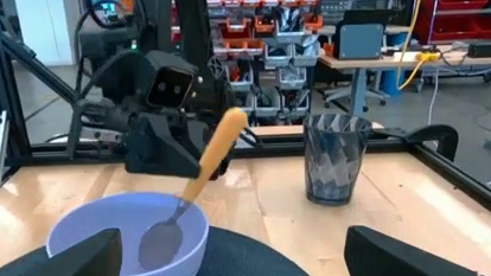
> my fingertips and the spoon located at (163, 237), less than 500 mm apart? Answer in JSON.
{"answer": true}
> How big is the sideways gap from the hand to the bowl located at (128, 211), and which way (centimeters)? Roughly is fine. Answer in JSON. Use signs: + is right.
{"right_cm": -8}
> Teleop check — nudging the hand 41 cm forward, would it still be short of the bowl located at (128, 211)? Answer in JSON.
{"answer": false}
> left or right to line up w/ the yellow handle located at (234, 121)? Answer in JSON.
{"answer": "right"}
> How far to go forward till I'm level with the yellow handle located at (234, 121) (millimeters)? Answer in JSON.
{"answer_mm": 204}
